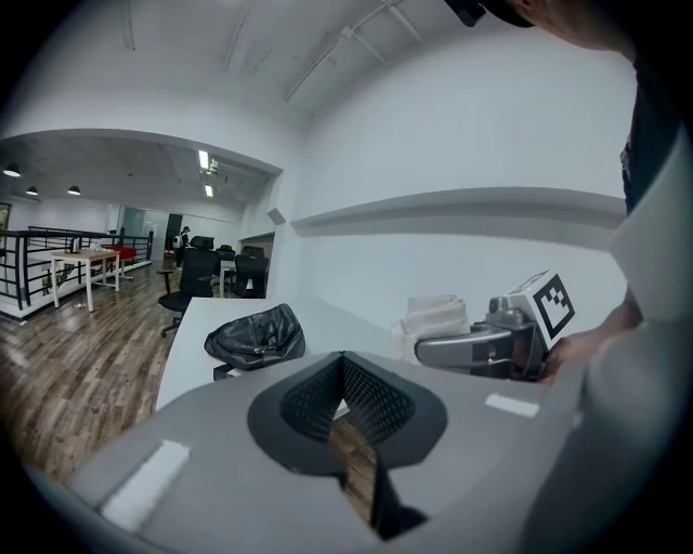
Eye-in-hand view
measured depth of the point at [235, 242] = 522.3 centimeters
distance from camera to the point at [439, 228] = 75.0 centimeters
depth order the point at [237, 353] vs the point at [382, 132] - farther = The point at [382, 132]
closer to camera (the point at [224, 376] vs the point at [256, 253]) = The point at [224, 376]
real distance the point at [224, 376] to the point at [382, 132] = 145.0 centimeters
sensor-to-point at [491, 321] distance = 16.5 centimeters
